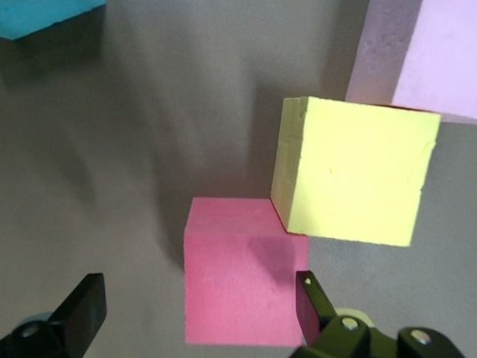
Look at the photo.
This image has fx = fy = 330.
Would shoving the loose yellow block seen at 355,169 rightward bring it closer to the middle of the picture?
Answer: No
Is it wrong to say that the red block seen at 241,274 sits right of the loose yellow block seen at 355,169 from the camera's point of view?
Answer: Yes
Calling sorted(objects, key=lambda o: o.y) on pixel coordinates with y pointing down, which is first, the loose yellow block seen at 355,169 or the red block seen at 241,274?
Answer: The loose yellow block
